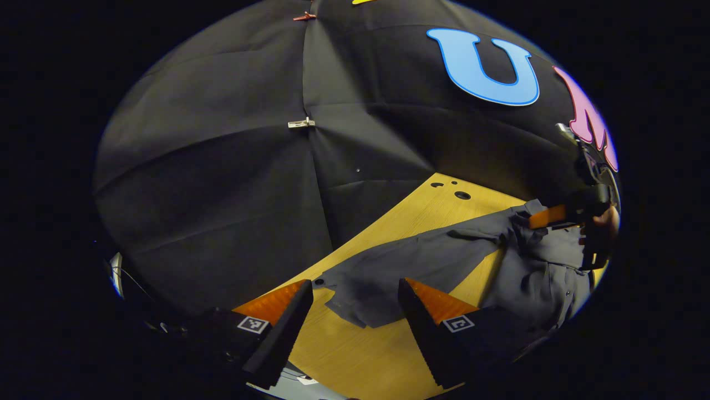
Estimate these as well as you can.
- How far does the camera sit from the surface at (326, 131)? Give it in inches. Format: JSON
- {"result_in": 23.1}
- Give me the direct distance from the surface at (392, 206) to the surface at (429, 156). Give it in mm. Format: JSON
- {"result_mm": 280}
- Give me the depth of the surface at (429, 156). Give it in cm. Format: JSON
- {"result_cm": 62.4}
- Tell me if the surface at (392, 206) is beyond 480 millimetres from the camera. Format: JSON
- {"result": true}
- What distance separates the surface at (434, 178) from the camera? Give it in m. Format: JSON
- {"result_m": 0.632}
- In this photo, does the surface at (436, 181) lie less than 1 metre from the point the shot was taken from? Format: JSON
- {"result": true}
